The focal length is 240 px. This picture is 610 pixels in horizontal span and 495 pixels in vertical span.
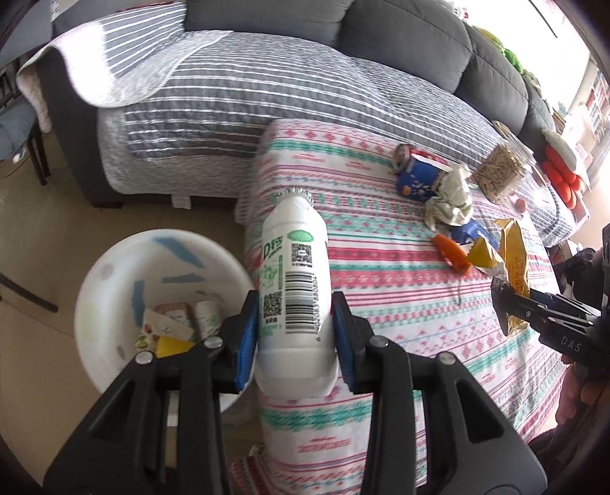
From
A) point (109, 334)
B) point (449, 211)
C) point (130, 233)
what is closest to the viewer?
point (109, 334)

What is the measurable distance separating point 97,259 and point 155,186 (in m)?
0.28

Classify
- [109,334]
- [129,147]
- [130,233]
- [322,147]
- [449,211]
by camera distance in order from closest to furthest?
[109,334] < [449,211] < [322,147] < [129,147] < [130,233]

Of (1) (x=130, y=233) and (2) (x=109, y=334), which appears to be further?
(1) (x=130, y=233)

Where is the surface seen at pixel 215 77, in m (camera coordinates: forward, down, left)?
(0.300, -0.264, 0.130)

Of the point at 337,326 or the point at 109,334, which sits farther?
the point at 109,334

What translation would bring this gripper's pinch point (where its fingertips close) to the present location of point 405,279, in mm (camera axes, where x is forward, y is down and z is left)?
(94, 7, -116)

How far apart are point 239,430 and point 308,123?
22.32 inches

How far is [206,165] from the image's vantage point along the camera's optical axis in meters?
0.41

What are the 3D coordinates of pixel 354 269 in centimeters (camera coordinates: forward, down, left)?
(21.7, 2.9, -5.6)

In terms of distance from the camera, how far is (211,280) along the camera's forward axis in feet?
0.89

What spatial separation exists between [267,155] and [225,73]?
18.1cm

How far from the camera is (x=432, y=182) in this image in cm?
27.1

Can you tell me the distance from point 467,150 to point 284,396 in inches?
22.98

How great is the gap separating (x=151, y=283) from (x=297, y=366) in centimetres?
26.0

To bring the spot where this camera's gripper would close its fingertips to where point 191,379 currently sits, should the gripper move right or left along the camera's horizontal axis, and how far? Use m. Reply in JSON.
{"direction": "left", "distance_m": 0.031}

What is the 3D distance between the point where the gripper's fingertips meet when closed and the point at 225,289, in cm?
15.6

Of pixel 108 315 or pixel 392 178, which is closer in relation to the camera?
pixel 108 315

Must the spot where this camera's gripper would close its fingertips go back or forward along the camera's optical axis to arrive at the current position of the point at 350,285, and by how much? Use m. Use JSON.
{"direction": "forward", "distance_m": 0.077}

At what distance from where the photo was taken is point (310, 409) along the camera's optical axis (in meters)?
0.14

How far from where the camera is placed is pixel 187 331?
28.1 centimetres

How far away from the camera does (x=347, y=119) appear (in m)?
0.35

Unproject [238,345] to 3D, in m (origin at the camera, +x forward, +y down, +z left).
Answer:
(0.075, 0.037, 0.020)

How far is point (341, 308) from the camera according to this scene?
10.0 cm

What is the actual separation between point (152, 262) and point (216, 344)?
0.21m

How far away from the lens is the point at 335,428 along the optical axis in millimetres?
136

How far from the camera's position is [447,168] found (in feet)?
0.86
